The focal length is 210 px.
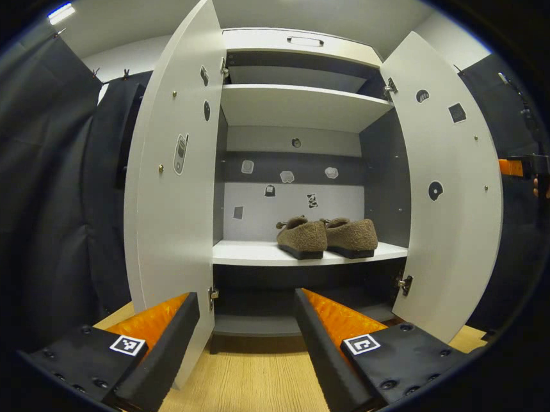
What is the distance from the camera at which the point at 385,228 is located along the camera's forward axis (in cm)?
64.8

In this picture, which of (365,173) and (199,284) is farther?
(365,173)

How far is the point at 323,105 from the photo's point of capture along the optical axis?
57.9 centimetres

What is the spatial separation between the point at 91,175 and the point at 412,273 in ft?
4.54

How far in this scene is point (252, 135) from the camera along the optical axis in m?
0.76

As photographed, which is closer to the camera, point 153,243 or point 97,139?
point 153,243

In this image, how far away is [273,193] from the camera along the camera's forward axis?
782 millimetres

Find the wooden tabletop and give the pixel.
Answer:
(246, 377)

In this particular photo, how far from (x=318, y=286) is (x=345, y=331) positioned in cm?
75.5

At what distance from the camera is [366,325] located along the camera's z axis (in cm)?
8.9

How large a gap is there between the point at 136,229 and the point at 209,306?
346 mm

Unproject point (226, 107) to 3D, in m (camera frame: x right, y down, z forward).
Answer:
(-0.151, -0.373, 0.593)

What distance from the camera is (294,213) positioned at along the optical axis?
0.79 metres

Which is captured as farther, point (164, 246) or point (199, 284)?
point (199, 284)

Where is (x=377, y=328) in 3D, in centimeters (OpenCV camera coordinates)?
(6.0, 7.6, 8.4)

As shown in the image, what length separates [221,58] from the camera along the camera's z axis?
418 mm

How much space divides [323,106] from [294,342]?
2.888 ft

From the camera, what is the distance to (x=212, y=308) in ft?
1.40
